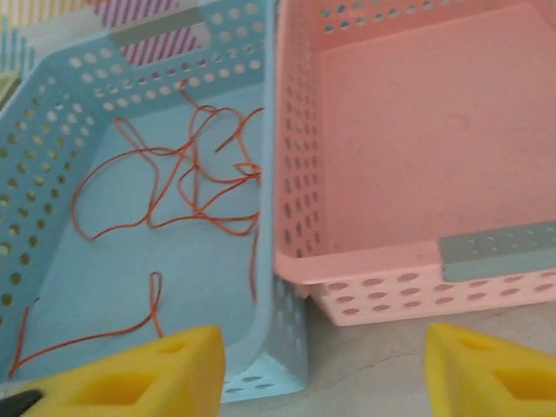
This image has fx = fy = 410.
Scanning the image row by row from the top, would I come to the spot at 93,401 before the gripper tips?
No.
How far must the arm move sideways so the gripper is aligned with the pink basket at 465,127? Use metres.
From here, 0.100 m to the right.
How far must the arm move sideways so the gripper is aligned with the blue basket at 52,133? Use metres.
From here, 0.217 m to the left.
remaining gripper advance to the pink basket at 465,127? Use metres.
Looks like 0.205 m.
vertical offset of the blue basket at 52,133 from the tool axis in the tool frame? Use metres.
It's 0.030 m down in the gripper's frame.
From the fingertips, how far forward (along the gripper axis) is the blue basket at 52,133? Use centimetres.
24.7 cm more.
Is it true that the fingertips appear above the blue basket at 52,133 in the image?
No.
